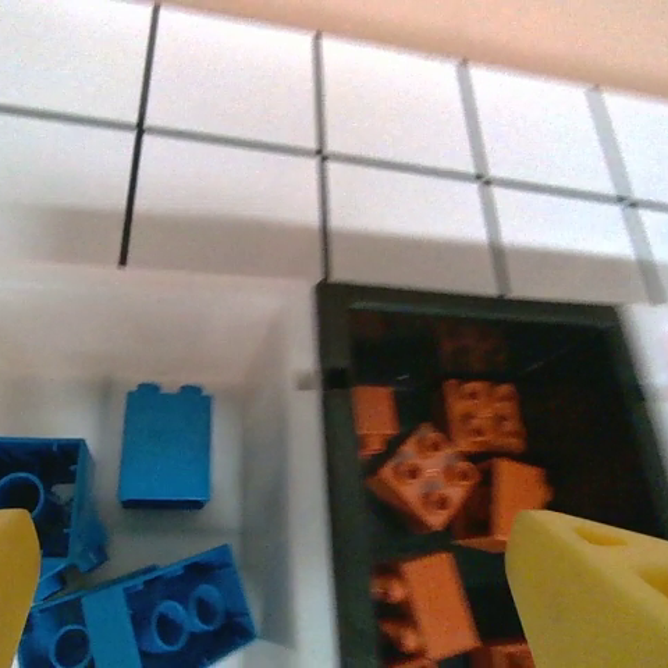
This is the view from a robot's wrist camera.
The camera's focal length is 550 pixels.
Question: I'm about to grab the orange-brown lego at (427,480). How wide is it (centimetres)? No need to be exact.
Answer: The width of the orange-brown lego at (427,480) is 3 centimetres.

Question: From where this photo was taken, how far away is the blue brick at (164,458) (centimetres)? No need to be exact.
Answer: The distance between the lens and the blue brick at (164,458) is 19 centimetres.

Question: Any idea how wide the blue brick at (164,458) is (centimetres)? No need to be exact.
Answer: The blue brick at (164,458) has a width of 3 centimetres.

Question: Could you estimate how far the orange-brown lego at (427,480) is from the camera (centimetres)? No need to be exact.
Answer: The z-distance from the camera to the orange-brown lego at (427,480) is 22 centimetres.

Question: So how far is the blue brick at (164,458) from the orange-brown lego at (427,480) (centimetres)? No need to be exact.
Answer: The direct distance between the blue brick at (164,458) and the orange-brown lego at (427,480) works out to 11 centimetres.

